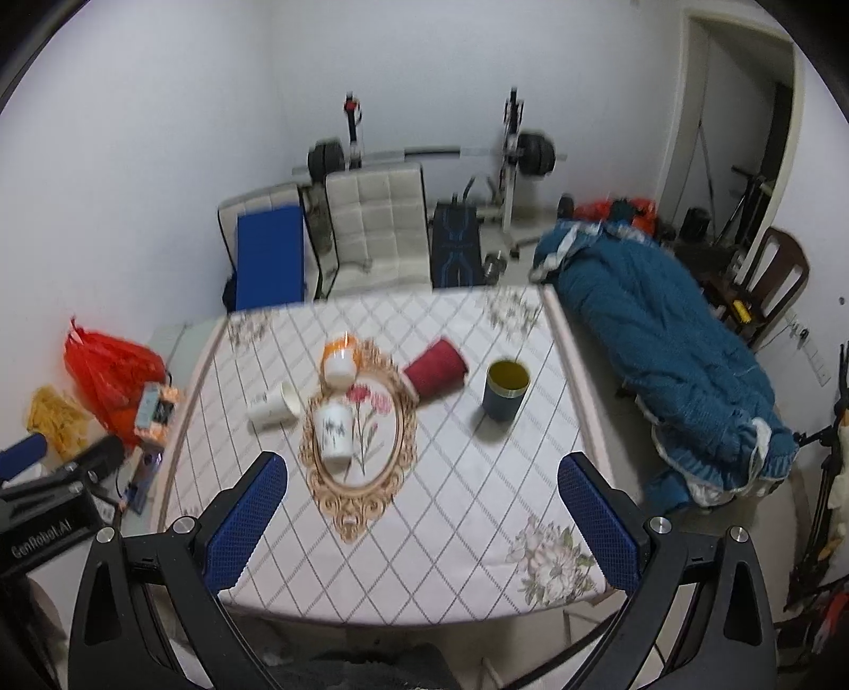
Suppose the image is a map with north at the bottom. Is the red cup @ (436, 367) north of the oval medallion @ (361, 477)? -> No
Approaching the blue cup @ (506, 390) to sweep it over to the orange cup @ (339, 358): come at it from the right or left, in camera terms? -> Right
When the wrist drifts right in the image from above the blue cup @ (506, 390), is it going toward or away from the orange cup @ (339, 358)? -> Away from
